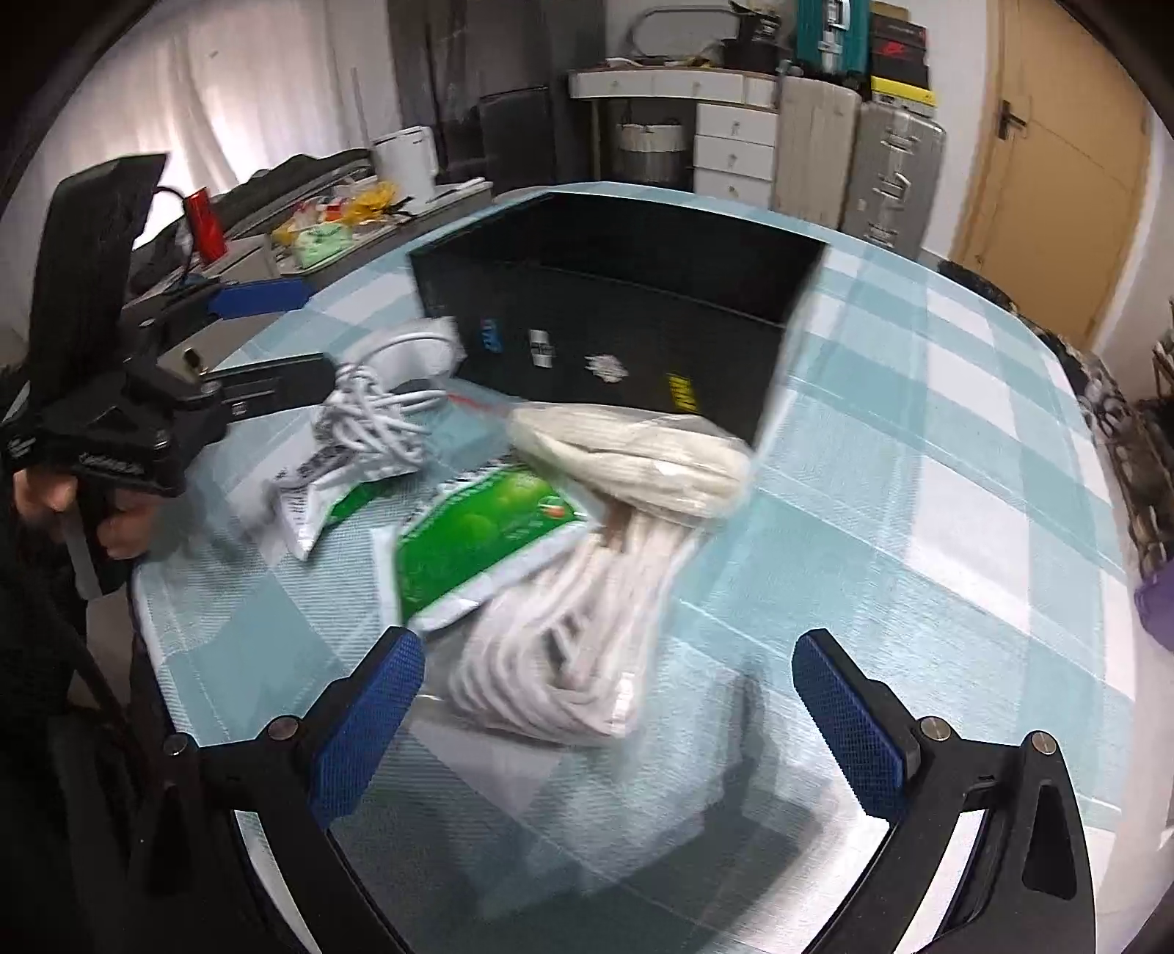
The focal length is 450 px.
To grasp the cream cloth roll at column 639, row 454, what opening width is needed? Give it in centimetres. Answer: Roughly 3.1 cm.
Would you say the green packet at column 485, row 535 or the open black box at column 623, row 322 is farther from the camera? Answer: I'd go with the open black box.
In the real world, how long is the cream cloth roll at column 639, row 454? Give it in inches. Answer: My estimate is 3.1 in.
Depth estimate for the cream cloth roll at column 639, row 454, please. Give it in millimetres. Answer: Around 138 mm.
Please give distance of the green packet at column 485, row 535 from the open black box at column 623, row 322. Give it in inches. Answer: They're about 3.4 in apart.
